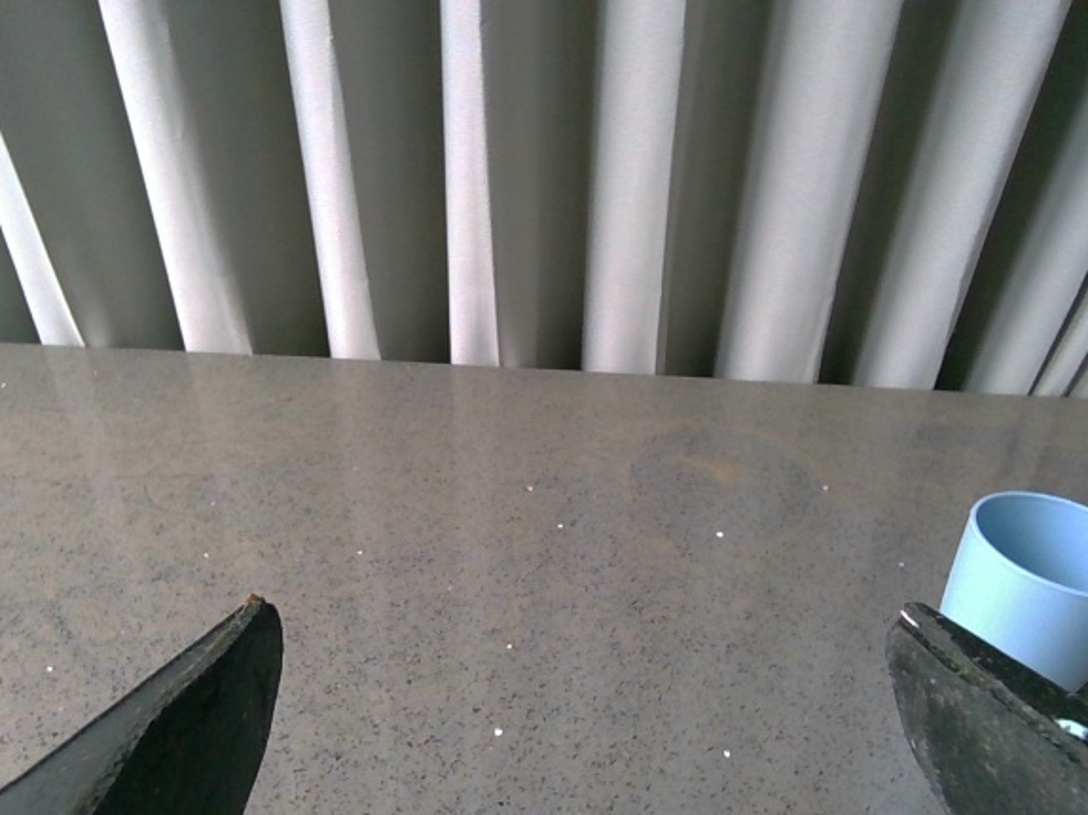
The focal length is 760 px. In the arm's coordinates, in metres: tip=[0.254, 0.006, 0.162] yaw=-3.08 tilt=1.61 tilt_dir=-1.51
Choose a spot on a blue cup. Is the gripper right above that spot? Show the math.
Blue cup: pixel (1030, 588)
Going straight down, the gripper lands: below the image
Error right in the image ≈ 0.225 m
Error up in the image ≈ 0.186 m
Image right, in the arm's axes = (cos(yaw), sin(yaw)) = (cos(-3.08), sin(-3.08)) = (-0.998, -0.062)
Image up, in the arm's axes = (-sin(yaw), cos(yaw)) = (0.062, -0.998)
Move = error right × image right + error up × image up = 0.225 × (-0.998, -0.062) + 0.186 × (0.062, -0.998) = (-0.213, -0.200) m
New position = tip + move = (0.254, 0.006) + (-0.213, -0.200) = (0.041, -0.194) m
Distance to move = √((-0.213)² + (-0.200)²) = 0.292 m
Lined up (within 0.02 m)? 0.292 ≥ 0.02, so no
